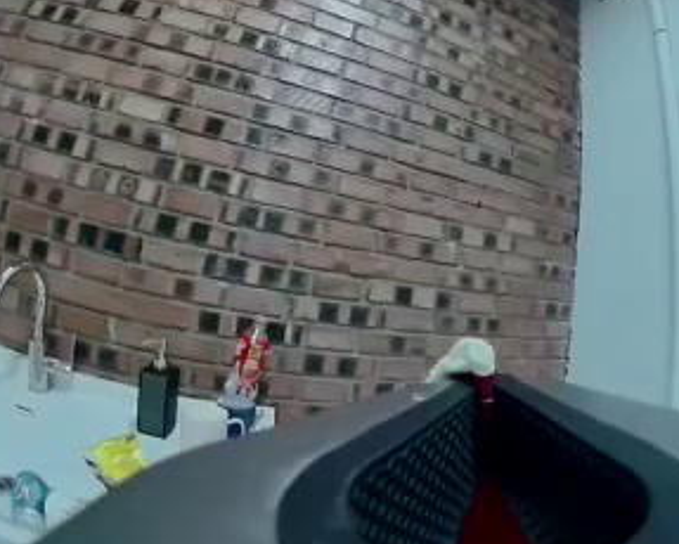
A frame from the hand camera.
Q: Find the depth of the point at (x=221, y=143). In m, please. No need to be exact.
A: 0.83
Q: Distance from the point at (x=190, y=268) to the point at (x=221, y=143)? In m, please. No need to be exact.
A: 0.29
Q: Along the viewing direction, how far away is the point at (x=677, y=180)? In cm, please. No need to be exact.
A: 59
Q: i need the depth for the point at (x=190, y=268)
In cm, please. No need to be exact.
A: 83
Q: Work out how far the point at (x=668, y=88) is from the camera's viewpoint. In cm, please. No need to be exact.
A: 60
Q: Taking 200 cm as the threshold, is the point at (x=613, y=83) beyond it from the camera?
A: no
